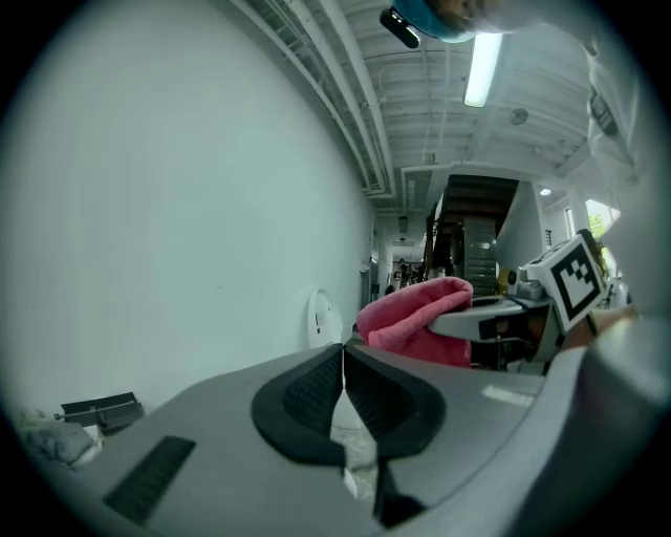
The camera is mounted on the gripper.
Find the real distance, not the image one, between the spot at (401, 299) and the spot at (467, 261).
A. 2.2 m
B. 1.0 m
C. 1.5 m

A

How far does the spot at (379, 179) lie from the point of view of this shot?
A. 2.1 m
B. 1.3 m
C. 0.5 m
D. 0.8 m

A

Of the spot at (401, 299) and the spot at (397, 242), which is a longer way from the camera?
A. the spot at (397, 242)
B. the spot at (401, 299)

A

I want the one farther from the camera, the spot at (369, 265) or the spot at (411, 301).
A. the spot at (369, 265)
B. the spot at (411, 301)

A

